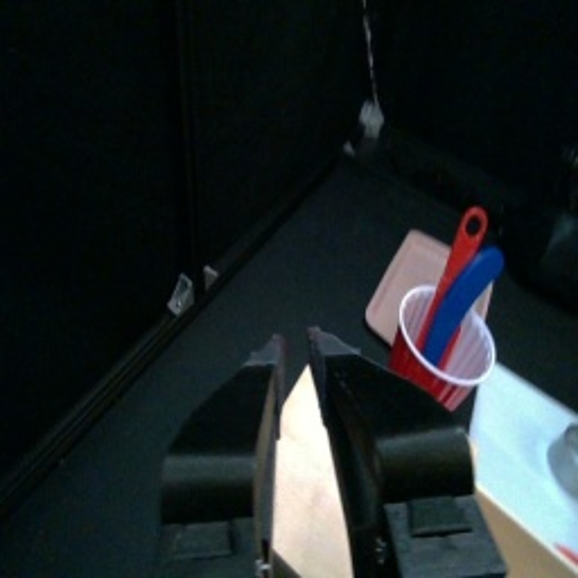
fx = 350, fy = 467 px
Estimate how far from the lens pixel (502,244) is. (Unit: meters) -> 0.66 meters
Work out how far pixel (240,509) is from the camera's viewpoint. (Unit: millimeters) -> 61 millimeters
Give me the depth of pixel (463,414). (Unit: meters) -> 0.45 meters
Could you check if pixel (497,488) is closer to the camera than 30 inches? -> yes
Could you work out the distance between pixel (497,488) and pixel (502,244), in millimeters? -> 385 millimeters
